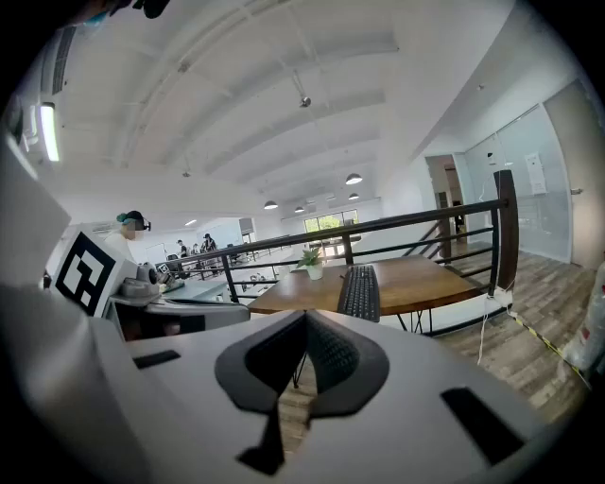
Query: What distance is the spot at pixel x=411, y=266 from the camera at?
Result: about 712 millimetres
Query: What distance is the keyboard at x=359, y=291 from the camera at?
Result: about 541 millimetres
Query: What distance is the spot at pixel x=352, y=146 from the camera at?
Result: about 4078 millimetres
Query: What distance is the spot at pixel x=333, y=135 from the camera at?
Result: about 3589 millimetres
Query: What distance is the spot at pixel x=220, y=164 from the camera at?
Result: about 3669 millimetres
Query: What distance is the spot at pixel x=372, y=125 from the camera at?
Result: about 3154 millimetres
